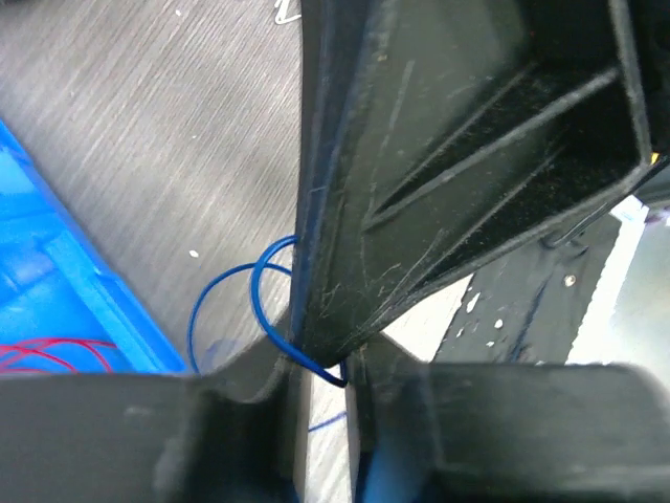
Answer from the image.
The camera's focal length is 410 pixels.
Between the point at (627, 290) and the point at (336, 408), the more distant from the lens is the point at (627, 290).
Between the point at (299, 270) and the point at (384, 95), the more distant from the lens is the point at (299, 270).
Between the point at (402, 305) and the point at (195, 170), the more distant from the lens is the point at (195, 170).
